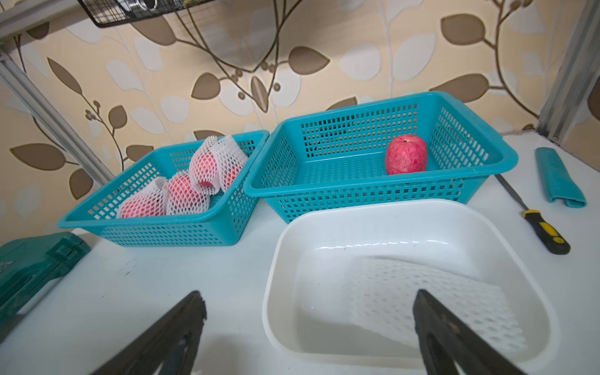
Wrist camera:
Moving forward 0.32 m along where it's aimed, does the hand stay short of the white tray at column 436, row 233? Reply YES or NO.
NO
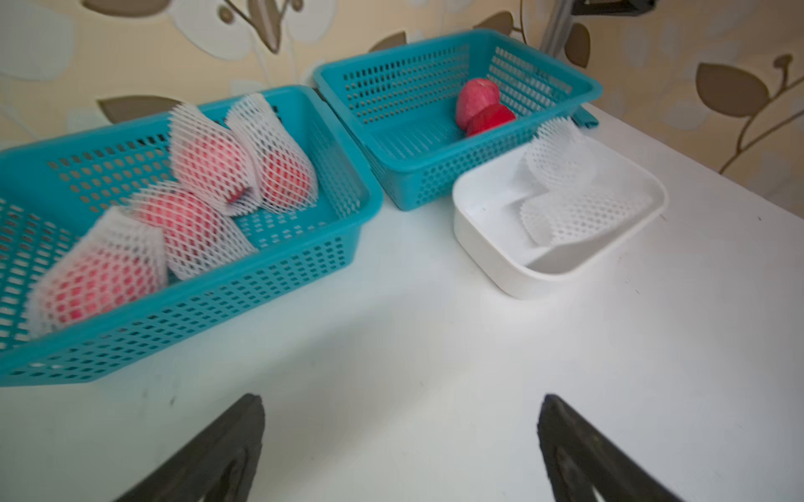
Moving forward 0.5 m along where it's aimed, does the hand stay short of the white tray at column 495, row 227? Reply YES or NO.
NO
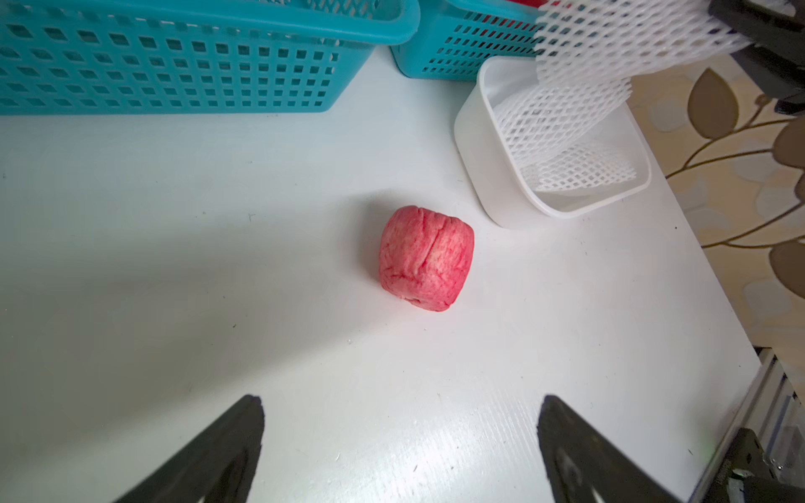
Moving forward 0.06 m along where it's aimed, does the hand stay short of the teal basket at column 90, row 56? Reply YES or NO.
YES
